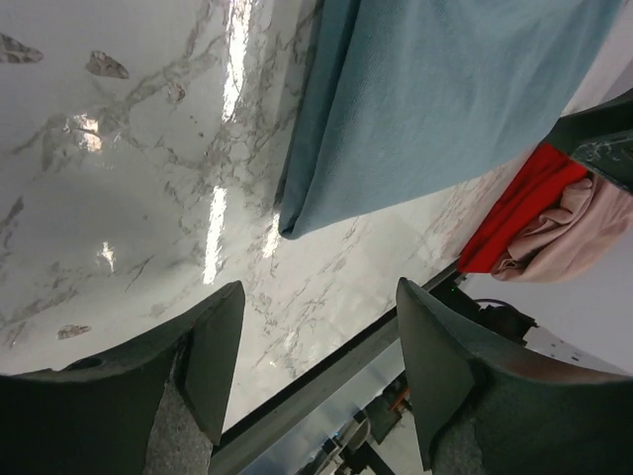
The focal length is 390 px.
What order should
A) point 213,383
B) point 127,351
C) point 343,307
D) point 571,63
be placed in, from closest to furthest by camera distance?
point 127,351, point 213,383, point 571,63, point 343,307

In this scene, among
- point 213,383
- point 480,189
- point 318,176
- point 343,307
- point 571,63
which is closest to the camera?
point 213,383

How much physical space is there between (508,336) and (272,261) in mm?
485

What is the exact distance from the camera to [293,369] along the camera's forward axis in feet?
1.140

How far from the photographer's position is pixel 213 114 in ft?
0.377

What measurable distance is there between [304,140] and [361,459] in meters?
4.327

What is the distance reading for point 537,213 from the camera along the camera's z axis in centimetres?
51.2

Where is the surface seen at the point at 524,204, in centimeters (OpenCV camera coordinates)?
(26.3, -4.5, 50.2)

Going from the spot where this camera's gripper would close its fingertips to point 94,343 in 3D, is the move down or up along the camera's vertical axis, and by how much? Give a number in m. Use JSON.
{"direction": "down", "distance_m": 0.020}

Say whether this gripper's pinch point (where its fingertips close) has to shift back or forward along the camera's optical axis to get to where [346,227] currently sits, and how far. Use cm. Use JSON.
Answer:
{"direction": "forward", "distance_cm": 8.4}

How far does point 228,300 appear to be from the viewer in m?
0.125

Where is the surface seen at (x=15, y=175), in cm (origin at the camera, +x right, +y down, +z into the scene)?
(-7.0, -1.4, 8.7)

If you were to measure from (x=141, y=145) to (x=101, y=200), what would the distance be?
19 millimetres

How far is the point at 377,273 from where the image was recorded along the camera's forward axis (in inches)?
13.47

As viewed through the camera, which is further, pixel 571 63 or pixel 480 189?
pixel 480 189

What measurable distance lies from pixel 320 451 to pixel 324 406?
415 mm

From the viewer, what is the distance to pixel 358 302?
14.16 inches

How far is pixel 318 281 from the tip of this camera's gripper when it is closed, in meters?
0.109

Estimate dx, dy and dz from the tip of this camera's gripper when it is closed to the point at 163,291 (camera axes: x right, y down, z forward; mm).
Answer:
(-60, 2, 2)

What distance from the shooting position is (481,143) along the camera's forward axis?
7.75 inches

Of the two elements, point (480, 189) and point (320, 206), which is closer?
point (320, 206)

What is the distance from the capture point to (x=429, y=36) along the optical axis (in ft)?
0.411

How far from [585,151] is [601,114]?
0.230 ft

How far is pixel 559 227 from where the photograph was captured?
51.1 cm

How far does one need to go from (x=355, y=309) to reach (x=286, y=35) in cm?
28.5

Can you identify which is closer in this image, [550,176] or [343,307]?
[343,307]

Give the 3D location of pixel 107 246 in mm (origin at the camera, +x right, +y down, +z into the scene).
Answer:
(-66, 2, 118)
